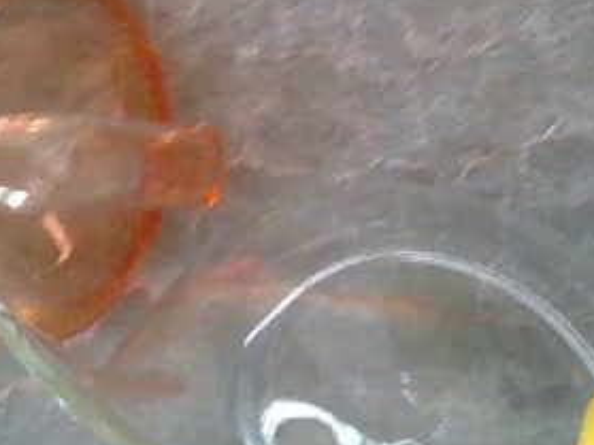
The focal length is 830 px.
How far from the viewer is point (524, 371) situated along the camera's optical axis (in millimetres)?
174

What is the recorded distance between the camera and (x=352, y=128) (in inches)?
7.23

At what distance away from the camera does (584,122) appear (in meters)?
0.17

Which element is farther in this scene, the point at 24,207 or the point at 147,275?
the point at 147,275

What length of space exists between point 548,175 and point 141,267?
3.80 inches

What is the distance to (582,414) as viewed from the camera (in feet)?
0.56

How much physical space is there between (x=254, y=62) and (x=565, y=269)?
0.264ft

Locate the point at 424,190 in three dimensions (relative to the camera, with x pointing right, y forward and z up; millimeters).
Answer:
(27, 179, 7)

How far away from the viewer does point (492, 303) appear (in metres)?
0.18

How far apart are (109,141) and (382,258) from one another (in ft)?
0.25

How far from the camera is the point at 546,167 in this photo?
16.9 centimetres

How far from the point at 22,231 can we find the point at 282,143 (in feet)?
0.21

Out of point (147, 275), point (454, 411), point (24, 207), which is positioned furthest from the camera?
point (147, 275)

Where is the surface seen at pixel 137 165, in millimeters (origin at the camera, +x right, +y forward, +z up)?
(-26, 132, 9)

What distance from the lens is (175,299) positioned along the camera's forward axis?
0.20 m

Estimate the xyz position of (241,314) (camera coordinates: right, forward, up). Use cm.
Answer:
(-1.3, 19.7, -2.1)

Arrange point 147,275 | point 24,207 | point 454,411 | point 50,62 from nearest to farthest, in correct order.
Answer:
point 24,207, point 50,62, point 454,411, point 147,275

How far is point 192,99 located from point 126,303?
0.05 metres

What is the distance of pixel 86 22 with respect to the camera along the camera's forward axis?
176 millimetres

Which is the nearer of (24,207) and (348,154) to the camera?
(24,207)

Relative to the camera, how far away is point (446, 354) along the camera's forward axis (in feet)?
0.59

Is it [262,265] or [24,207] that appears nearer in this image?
[24,207]
